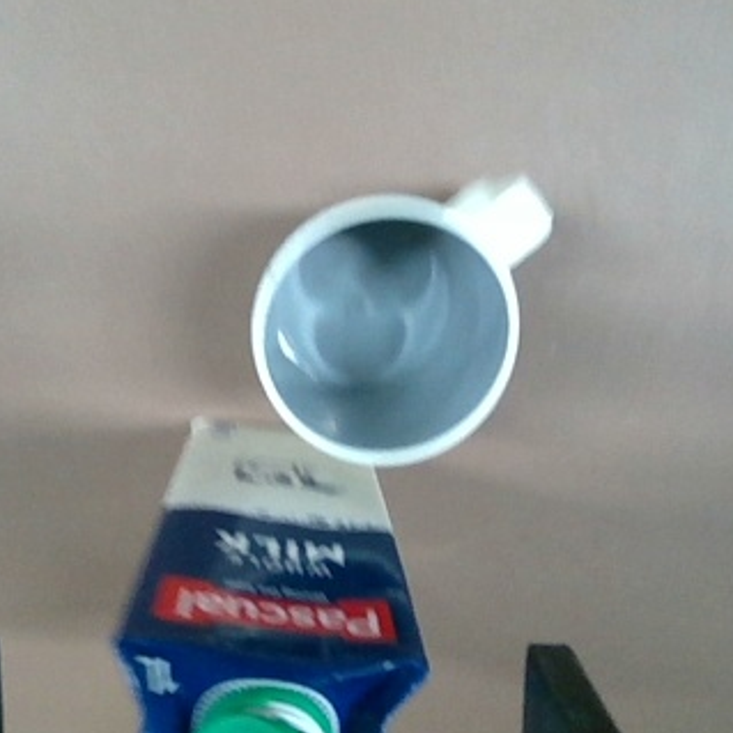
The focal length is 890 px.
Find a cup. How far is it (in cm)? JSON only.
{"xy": [387, 299], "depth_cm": 36.9}
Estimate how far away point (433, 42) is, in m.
0.352
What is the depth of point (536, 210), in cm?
28.8
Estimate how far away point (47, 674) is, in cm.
39.7
